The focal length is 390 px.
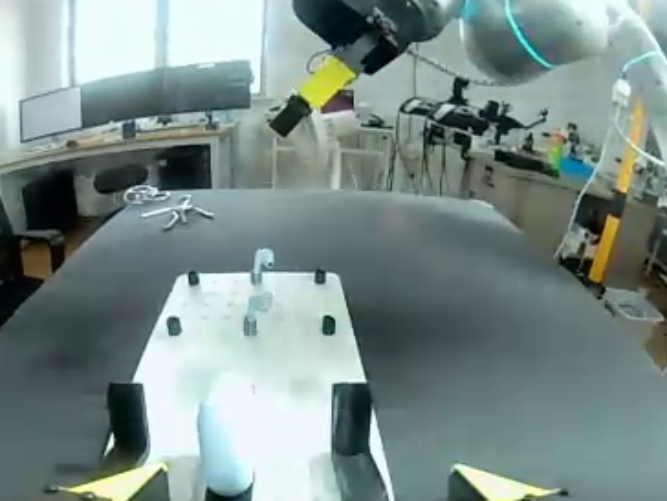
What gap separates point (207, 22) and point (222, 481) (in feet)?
9.791

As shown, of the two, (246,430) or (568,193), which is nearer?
(246,430)

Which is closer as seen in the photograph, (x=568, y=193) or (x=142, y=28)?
(x=568, y=193)

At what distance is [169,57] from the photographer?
242.7 centimetres

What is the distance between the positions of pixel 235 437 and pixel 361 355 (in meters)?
0.157

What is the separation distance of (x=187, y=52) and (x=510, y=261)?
108.83 inches

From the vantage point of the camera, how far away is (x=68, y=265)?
0.398 meters

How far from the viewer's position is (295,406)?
21.7cm

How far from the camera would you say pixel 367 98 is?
261.0 cm

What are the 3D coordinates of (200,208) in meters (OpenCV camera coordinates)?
(-0.212, -0.074, 0.599)

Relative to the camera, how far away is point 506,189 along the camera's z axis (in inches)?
58.72

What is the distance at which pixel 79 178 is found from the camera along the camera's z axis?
7.787ft

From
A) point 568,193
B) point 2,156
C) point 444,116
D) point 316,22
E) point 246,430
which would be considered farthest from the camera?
point 2,156

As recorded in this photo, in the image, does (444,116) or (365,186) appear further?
(365,186)

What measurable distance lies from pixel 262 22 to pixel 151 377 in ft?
9.101

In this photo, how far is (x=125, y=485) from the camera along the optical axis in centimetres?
7.4

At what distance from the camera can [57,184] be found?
2.272 meters

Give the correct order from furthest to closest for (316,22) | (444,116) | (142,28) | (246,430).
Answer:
1. (142,28)
2. (444,116)
3. (316,22)
4. (246,430)

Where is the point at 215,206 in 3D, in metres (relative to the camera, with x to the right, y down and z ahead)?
(-0.190, -0.077, 0.610)

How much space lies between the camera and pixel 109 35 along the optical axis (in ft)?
7.449

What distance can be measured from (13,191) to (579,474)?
3.067 metres

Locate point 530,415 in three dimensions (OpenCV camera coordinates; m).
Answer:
(0.142, 0.108, 0.229)

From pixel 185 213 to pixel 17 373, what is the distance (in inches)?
14.88
